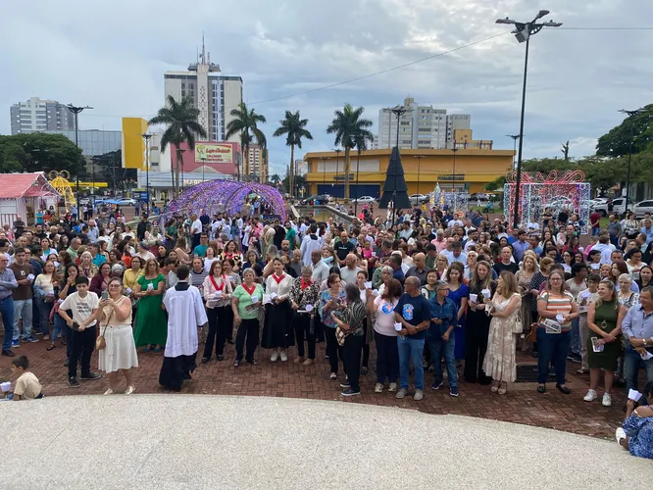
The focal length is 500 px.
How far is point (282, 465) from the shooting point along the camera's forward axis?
4.21 meters

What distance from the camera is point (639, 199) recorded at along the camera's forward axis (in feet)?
167

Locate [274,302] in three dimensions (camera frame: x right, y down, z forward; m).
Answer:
(-0.77, 0.84, 7.32)

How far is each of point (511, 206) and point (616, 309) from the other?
19082 mm

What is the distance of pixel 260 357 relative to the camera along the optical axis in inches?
311

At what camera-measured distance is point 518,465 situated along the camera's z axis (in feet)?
13.9

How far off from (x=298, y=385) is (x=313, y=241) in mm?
6340

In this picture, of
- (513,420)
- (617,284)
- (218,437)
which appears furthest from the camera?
(617,284)

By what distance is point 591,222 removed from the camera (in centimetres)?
1964

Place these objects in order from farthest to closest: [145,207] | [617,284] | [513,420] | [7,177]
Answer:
[145,207]
[7,177]
[617,284]
[513,420]

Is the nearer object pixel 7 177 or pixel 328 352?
pixel 328 352

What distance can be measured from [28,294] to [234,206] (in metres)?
21.2

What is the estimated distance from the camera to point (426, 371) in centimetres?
734

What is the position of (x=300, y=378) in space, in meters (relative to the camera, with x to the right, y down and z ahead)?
(-0.36, 1.87, 6.96)

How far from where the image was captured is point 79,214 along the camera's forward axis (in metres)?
30.5

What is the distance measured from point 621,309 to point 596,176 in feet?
139

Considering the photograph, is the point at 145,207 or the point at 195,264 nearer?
the point at 195,264

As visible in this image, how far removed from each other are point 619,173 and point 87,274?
4340cm

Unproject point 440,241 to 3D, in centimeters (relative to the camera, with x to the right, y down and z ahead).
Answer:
(250, -8, 1091)

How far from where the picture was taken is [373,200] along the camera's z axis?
60.1 m

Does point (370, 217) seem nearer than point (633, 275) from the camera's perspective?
No

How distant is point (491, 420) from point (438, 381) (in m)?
1.21

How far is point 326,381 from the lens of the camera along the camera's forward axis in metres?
6.85
